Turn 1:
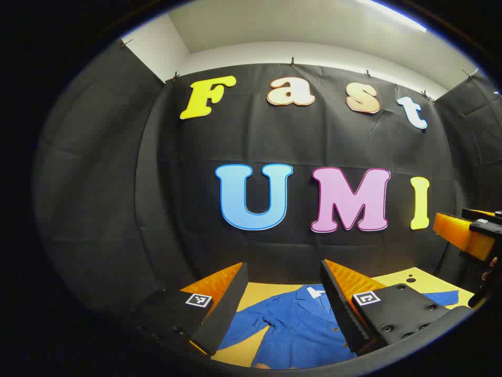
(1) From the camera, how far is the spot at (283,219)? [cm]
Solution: Looks like 66.0 cm.
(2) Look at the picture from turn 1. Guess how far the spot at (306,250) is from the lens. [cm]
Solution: The spot at (306,250) sits about 63.6 cm away.
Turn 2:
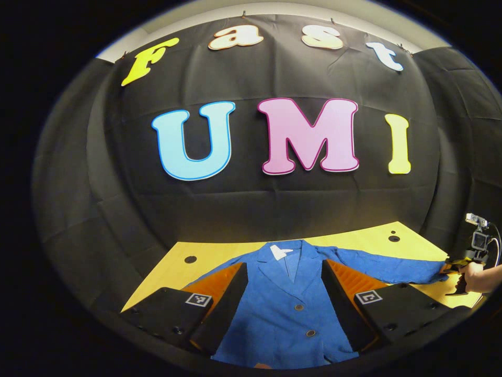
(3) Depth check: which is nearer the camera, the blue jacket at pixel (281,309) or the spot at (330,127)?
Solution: Closer: the blue jacket at pixel (281,309)
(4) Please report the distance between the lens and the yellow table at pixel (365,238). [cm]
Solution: It's 50.7 cm away.
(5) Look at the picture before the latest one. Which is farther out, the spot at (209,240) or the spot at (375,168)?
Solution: The spot at (209,240) lies farther out.
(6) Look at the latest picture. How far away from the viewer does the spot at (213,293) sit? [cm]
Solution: About 8.4 cm.
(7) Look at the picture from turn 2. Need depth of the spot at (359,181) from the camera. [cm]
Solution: I'd say 52.3 cm.
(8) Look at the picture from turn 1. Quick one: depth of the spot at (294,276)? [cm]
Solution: About 63.9 cm.
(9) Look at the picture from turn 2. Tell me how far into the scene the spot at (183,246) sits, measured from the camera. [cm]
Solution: I'd estimate 65.6 cm.
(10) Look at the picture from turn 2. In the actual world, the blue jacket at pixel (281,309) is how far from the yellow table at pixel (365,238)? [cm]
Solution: Straight line: 44.5 cm.
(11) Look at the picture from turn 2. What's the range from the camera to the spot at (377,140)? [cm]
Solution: Close to 46.2 cm.
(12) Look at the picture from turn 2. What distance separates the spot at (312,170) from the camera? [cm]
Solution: Close to 54.9 cm.
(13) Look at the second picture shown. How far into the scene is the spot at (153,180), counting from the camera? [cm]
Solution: Close to 61.0 cm.
